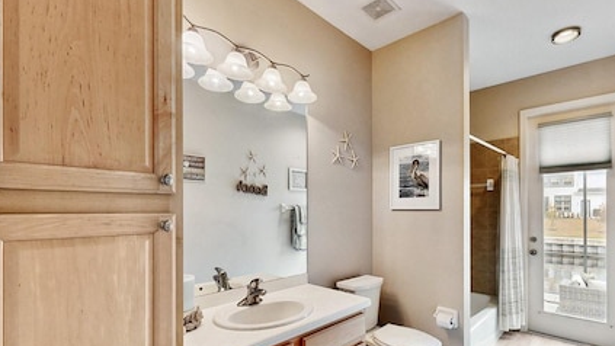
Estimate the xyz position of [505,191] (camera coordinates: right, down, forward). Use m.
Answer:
(1.90, 0.19, 2.89)

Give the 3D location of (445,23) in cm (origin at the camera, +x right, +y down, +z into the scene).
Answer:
(100, -104, 233)

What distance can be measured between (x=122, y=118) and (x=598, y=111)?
12.0 ft

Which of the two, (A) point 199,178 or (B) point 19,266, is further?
(A) point 199,178

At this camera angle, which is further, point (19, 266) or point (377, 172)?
point (377, 172)

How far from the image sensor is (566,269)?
2.81m

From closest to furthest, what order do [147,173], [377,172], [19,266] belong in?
[19,266]
[147,173]
[377,172]

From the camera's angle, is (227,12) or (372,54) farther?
(372,54)

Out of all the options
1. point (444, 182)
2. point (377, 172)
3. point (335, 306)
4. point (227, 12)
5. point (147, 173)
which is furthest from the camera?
point (377, 172)

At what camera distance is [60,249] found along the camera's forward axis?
0.74m

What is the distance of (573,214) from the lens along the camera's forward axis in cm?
281

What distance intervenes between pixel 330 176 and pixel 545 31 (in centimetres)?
199

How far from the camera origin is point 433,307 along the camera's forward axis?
216cm

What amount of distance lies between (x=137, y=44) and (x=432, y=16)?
2073 mm

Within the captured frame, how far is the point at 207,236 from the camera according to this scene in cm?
167

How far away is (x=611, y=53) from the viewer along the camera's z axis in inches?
105

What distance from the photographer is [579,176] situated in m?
2.82

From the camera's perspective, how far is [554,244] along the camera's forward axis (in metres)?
2.90

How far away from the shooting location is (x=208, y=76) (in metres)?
1.71

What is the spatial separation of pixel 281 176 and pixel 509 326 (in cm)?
258

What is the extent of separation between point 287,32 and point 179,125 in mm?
1443

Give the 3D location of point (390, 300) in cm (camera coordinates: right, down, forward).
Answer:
(68, 103, 241)

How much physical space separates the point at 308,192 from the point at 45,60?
5.03 feet
